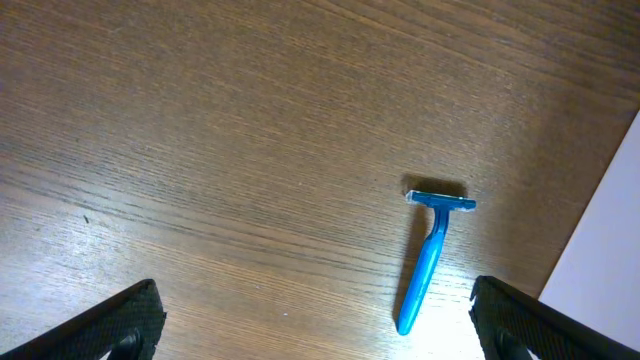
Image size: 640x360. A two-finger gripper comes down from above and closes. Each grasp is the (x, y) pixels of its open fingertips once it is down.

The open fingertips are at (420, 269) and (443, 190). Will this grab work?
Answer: No

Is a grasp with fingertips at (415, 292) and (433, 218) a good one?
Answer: No

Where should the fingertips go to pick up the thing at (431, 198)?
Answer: [[395, 266], [447, 266]]

